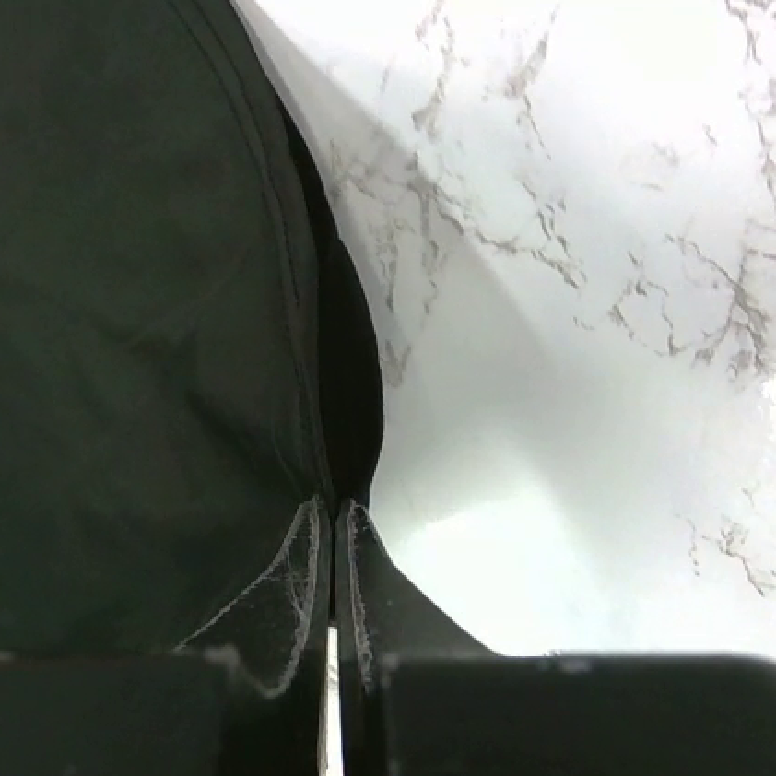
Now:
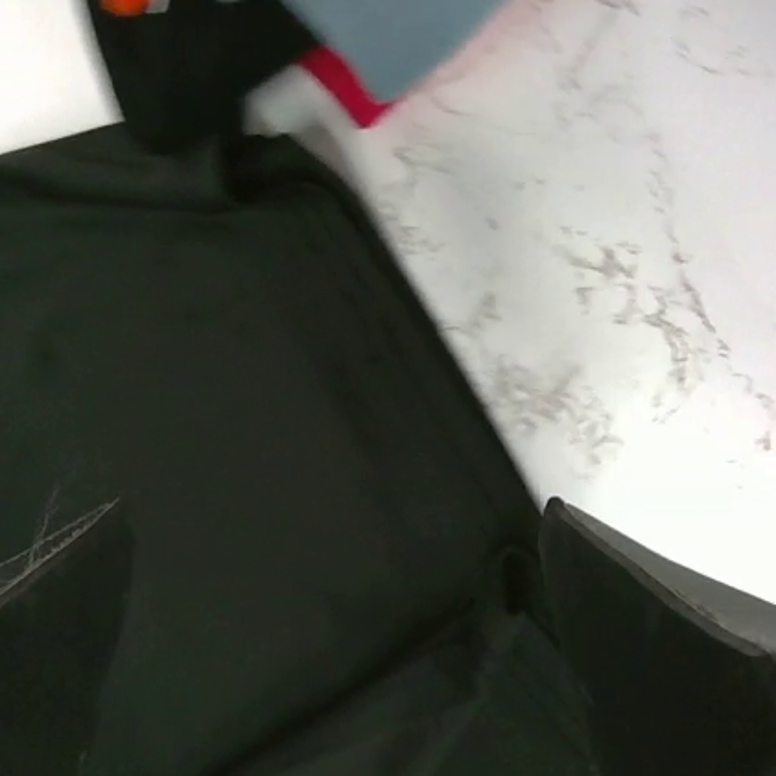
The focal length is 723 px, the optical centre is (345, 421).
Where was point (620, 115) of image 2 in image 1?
out of view
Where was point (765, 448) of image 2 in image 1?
out of view
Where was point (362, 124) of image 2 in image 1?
out of view
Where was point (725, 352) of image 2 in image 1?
out of view
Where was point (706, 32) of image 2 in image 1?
out of view
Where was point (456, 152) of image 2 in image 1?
out of view
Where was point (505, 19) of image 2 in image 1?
out of view
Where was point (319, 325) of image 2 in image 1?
out of view
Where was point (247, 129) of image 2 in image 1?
out of view
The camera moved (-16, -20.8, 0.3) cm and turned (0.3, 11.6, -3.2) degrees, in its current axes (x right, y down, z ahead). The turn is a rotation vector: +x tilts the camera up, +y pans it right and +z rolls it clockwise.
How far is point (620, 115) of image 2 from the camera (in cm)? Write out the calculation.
In image 1: out of view, so can't triangulate
Depth by eye: about 20.2 cm
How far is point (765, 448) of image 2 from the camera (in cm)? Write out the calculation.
In image 1: out of view, so can't triangulate
Depth by eye: about 20.0 cm
